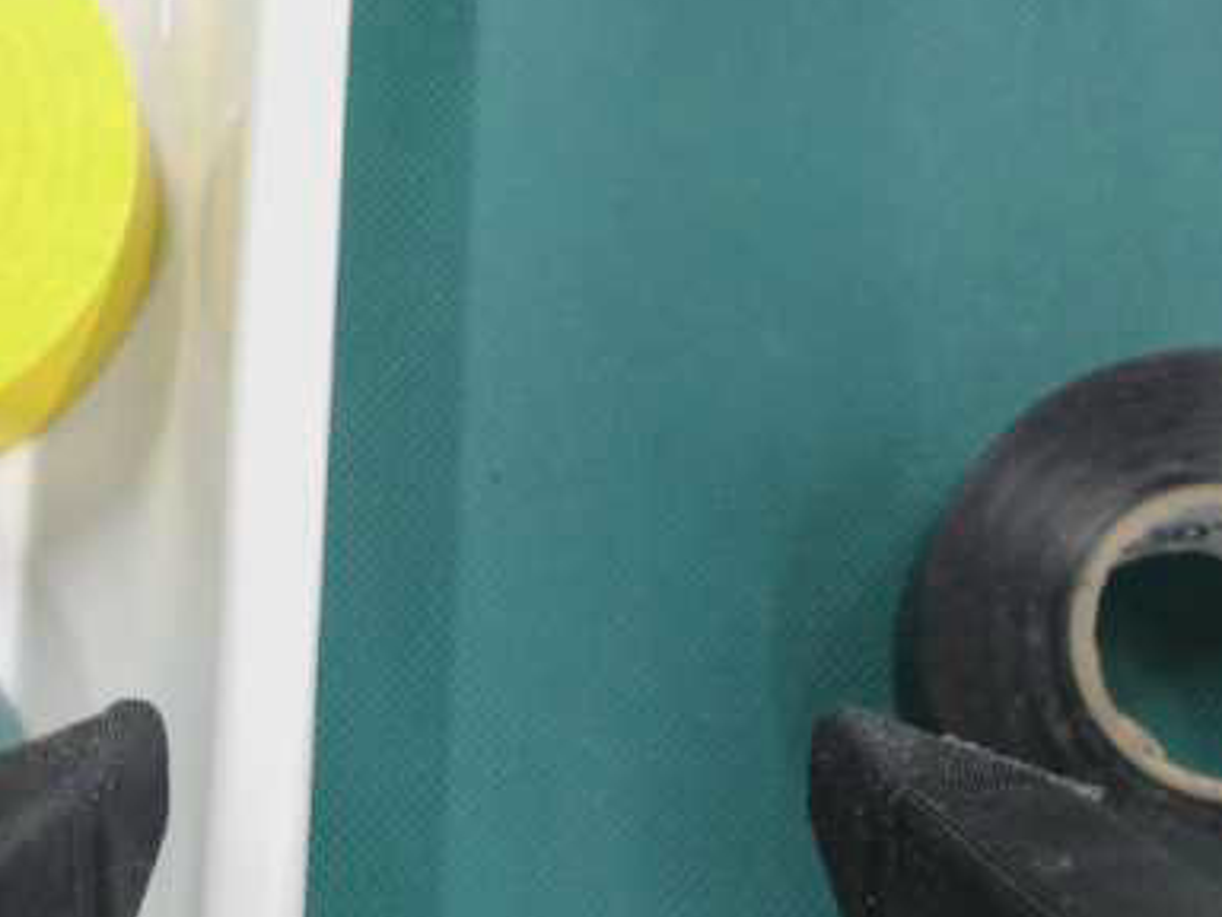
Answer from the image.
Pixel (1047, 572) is 0.019 m above the table.
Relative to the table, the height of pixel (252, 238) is 0.041 m.
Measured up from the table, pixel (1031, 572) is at 0.019 m.
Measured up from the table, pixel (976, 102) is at 0.000 m.
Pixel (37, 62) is 0.018 m above the table.
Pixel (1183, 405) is 0.020 m above the table.
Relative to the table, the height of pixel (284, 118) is 0.041 m.
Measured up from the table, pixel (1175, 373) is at 0.020 m.
